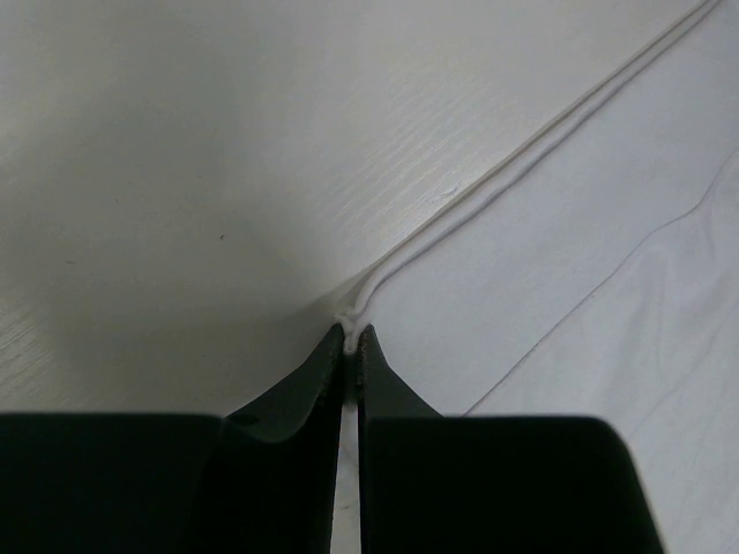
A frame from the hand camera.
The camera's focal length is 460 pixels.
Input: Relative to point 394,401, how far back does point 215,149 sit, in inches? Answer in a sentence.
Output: The range offset of point 215,149 beyond point 394,401 is 1.5 in.
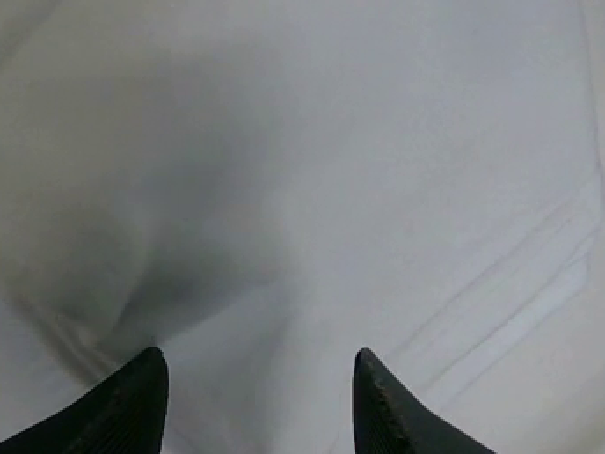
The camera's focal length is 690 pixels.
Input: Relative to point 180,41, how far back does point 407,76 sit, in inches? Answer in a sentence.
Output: The range offset of point 407,76 beyond point 180,41 is 1.7 in.
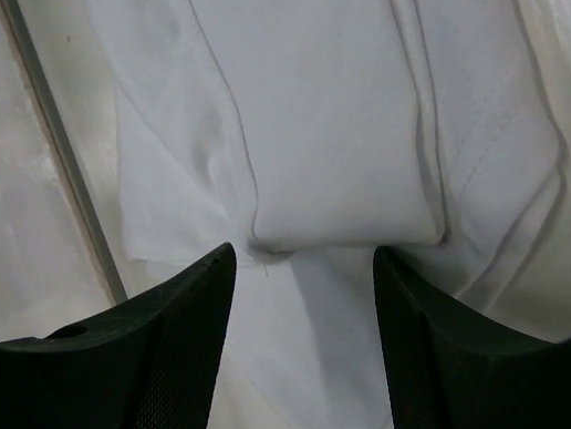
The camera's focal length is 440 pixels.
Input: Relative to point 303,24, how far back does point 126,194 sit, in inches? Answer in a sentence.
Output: The range offset of point 126,194 beyond point 303,24 is 3.8 in.
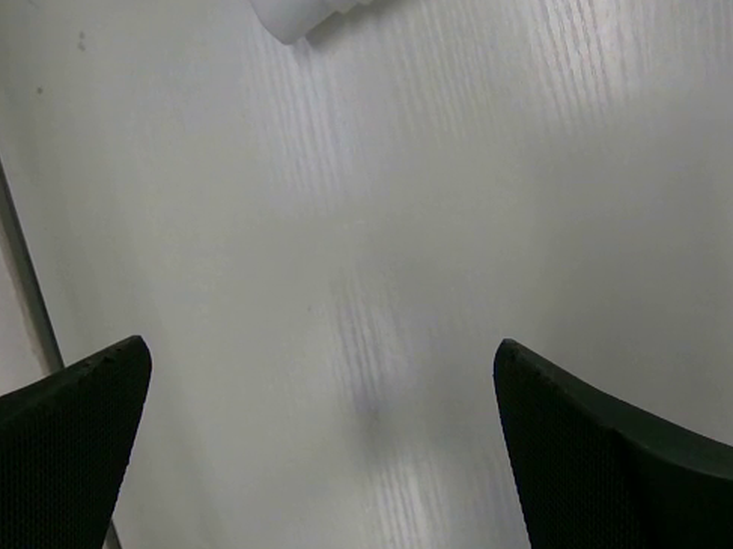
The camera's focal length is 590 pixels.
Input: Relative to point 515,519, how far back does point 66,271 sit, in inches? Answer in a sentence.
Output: The range offset of point 66,271 beyond point 515,519 is 2.5 in.
